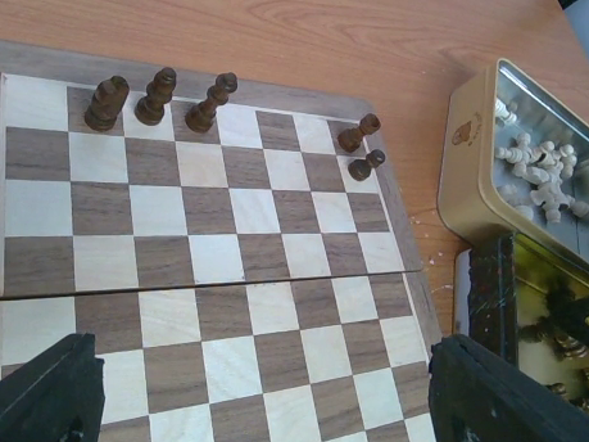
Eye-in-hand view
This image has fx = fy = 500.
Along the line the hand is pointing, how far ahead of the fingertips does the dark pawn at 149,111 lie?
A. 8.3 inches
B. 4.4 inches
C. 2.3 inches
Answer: A.
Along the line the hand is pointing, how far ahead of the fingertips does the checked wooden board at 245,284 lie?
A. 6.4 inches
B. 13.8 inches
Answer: A.
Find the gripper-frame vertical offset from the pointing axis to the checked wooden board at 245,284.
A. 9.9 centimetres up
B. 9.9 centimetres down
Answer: B.
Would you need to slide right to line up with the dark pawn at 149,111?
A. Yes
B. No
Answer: B.
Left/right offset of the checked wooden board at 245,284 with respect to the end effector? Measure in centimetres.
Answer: 1.2 centimetres to the left
